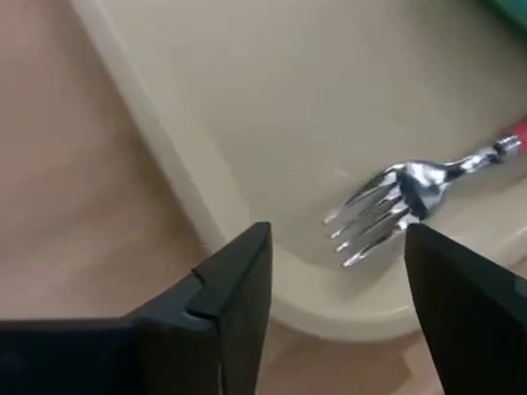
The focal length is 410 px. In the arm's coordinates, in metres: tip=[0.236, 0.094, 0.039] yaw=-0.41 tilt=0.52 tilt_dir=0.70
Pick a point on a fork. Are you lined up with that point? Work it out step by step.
Fork: pixel (434, 175)
Where the gripper would land: (303, 236)
Error right in the picture ≈ 0.060 m
Error up in the picture ≈ 0.026 m
Picture right, in the arm's axes = (cos(yaw), sin(yaw)) = (cos(-0.41), sin(-0.41)) = (0.917, -0.399)
Picture up, in the arm's axes = (-sin(yaw), cos(yaw)) = (0.399, 0.917)
Move = error right × picture right + error up × picture up = 0.060 × (0.917, -0.399) + 0.026 × (0.399, 0.917) = (0.065, 0.000) m
Target = tip + move = (0.236, 0.094) + (0.065, 0.000) = (0.301, 0.094) m
Distance to move = √(0.065² + 0.000²) = 0.065 m
Lined up (within 0.02 m)? 0.065 ≥ 0.02, so no
